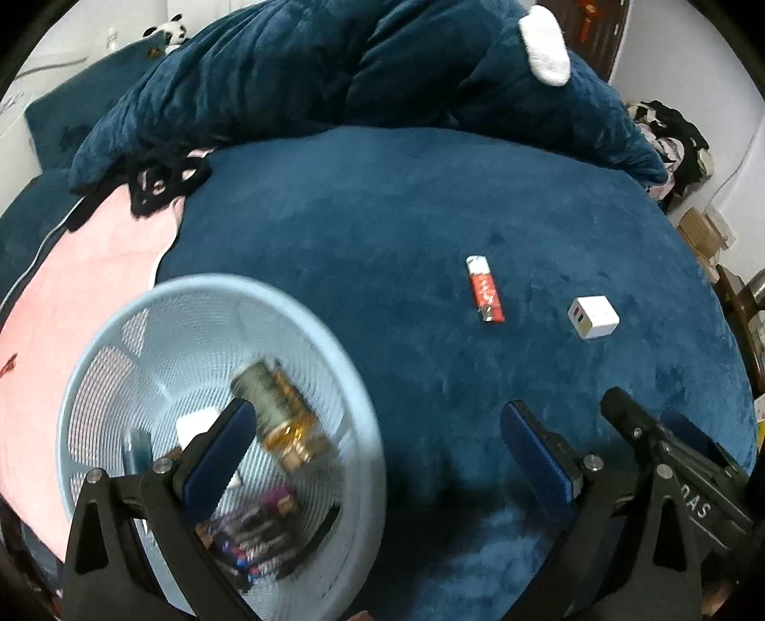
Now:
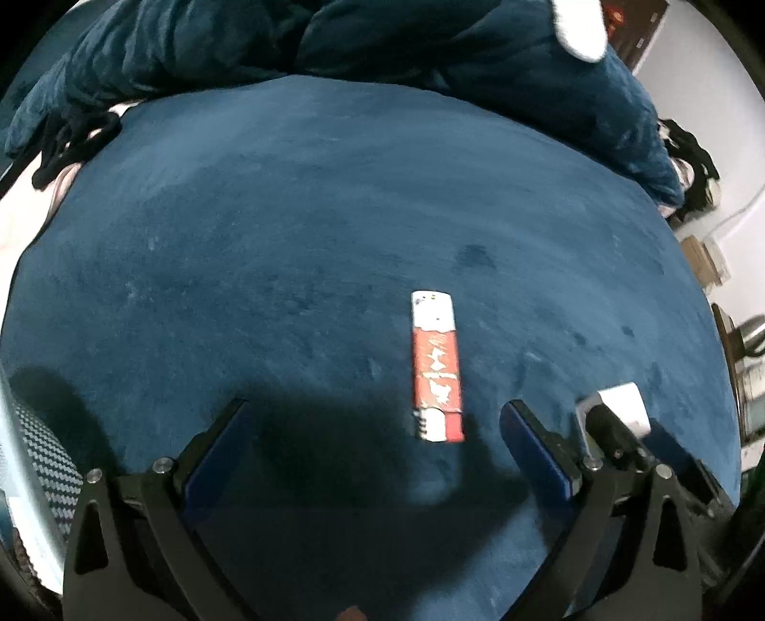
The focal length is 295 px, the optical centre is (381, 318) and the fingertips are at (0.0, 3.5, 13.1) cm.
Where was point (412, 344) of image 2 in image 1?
[470, 281]
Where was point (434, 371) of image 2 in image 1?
[484, 291]
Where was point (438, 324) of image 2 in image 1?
[482, 270]
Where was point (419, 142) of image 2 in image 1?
[451, 173]
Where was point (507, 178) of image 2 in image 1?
[512, 190]
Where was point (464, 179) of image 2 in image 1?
[484, 195]
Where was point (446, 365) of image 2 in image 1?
[489, 288]
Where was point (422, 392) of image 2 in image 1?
[479, 299]
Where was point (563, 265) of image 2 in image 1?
[555, 239]
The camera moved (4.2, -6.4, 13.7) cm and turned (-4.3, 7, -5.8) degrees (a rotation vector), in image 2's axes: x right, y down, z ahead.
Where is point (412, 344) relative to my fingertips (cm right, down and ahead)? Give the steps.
In image 1: (470, 281)
Lens distortion: small
Without the rotation = (470, 281) rotated by (4.3, -7, 5.8) degrees = (437, 267)
Disparity in y = 267 − 344 = -77 px
Pixels from centre = 267 − 318 = -51 px
Depth = (focal length × move down − pixels from centre × move ahead) ÷ disparity = (295 × (-6.4) − (-51) × 13.7) ÷ (-77) = (-1888 − (-698.7)) ÷ (-77) = -1189.3 ÷ (-77) = 15.4 cm
Right of the camera = (x − centre x) × depth ÷ focal length = (412 − 381) × 15.4 ÷ 295 = 1.6 cm
Down from the camera = (y − centre y) × depth ÷ focal length = (344 − 318) × 15.4 ÷ 295 = 1.4 cm
From the fingertips = (right, down, depth) − fingertips = (1.6, 1.4, 15.4) − (0.0, 3.5, 13.1) = (1.6, -2.1, 2.3) cm
Between the fingers? no
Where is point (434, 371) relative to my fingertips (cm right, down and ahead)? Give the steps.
In image 1: (484, 291)
Lens distortion: small
Without the rotation = (484, 291) rotated by (4.3, -7, 5.8) degrees = (449, 278)
Disparity in y = 278 − 371 = -93 px
Pixels from centre = 278 − 318 = -40 px
Depth = (focal length × move down − pixels from centre × move ahead) ÷ disparity = (295 × (-6.4) − (-40) × 13.7) ÷ (-93) = (-1888 − (-548)) ÷ (-93) = -1340 ÷ (-93) = 14.4 cm
Right of the camera ≈ 2.7 cm
Down from the camera ≈ 2.7 cm
From the fingertips = (right, down, depth) − fingertips = (2.7, 2.7, 14.4) − (0.0, 3.5, 13.1) = (2.7, -0.8, 1.3) cm
Between the fingers? maybe
